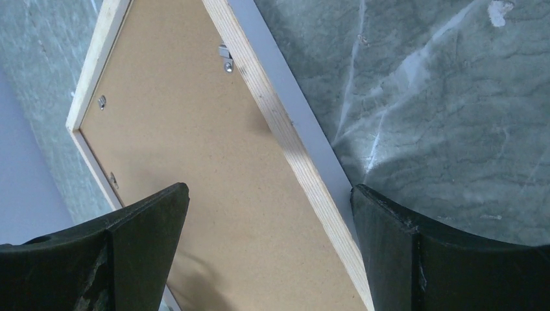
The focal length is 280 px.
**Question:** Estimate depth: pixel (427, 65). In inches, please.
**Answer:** Looks like 4 inches.

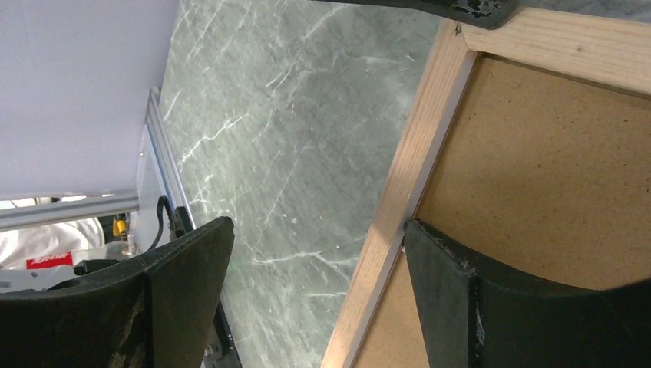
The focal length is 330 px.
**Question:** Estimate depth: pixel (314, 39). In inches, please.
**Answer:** Looks like 8 inches.

